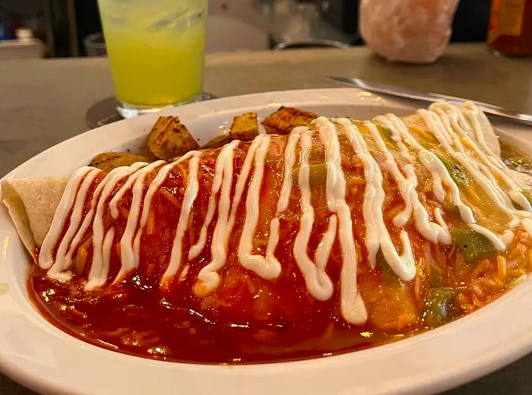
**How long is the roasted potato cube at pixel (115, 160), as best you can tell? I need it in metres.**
0.032 m

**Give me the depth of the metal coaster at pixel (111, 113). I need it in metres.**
0.658 m

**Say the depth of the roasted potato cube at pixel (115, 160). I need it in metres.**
0.486 m

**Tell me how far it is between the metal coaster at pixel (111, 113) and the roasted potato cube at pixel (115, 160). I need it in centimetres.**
18.1 cm

